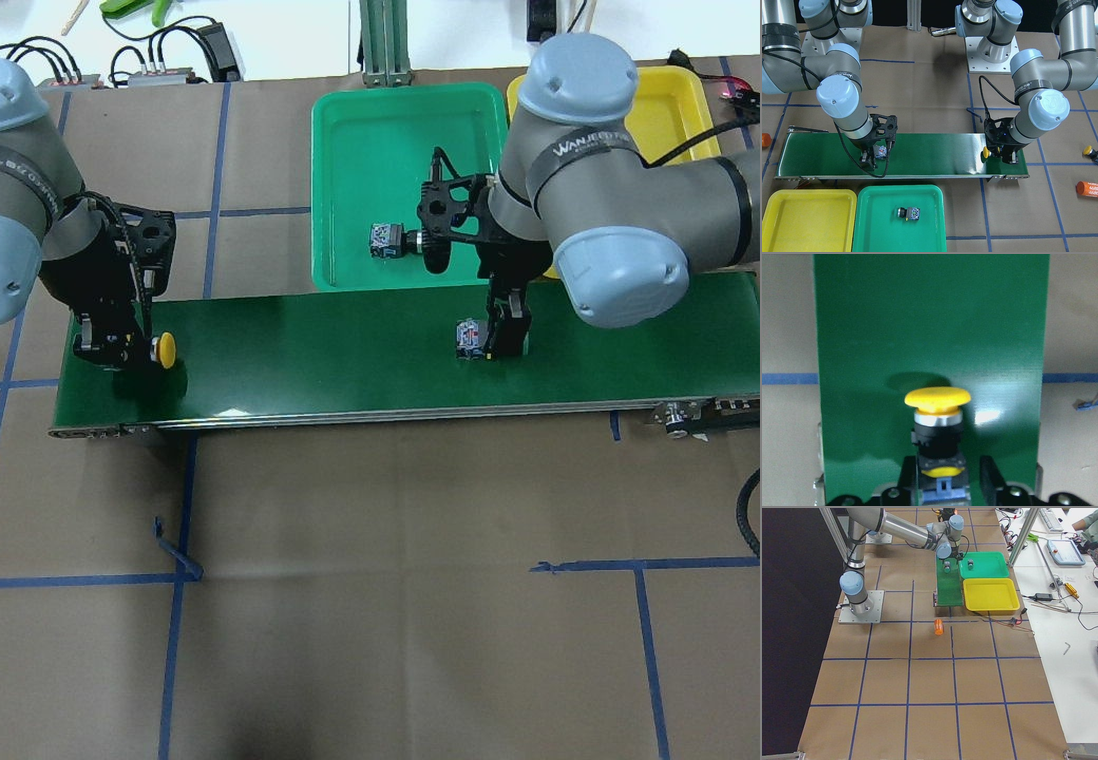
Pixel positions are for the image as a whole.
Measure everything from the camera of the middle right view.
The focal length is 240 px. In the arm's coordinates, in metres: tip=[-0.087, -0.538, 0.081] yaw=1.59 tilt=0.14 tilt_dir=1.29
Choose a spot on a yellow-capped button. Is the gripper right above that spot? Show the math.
Yellow-capped button: at (937, 406)
Going straight down, the gripper lands at: (950, 468)
Offset right in the picture: about -0.010 m
Offset up in the picture: about 0.045 m
Picture right, in the arm's axes = (cos(yaw), sin(yaw)) = (cos(1.59), sin(1.59)) = (-0.019, 1.000)
Picture up, in the arm's axes = (-sin(yaw), cos(yaw)) = (-1.000, -0.019)
Move = offset right * picture right + offset up * picture up = -0.010 * (-0.019, 1.000) + 0.045 * (-1.000, -0.019) = (-0.045, -0.011) m
New position = tip + move = (-0.087, -0.538) + (-0.045, -0.011) = (-0.132, -0.549) m
Distance to move = sqrt((-0.045)^2 + (-0.011)^2) = 0.046 m
Lined up (within 0.02 m)? 0.046 >= 0.02, so no
